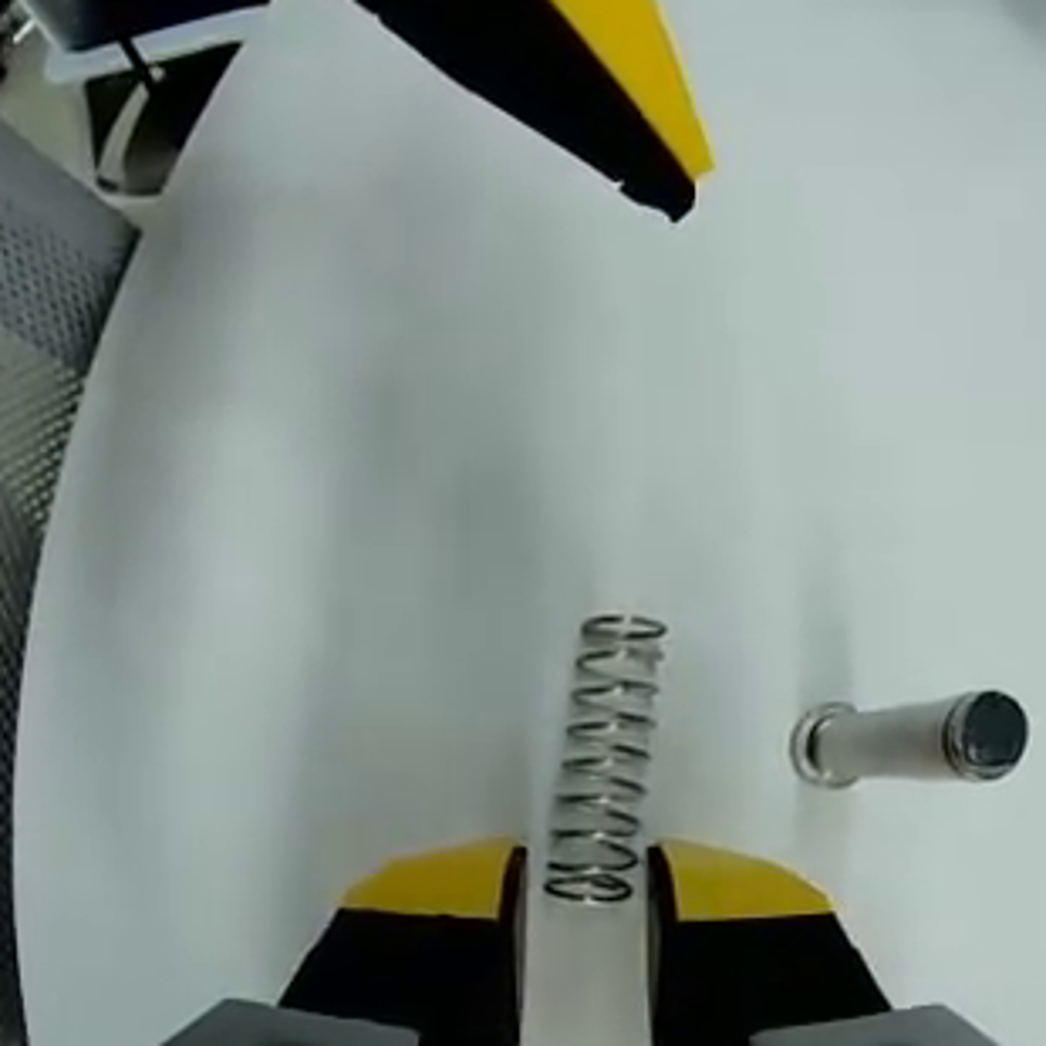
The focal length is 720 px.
- the spring grip opening: 0.015 metres.
- the spring depth: 0.121 metres.
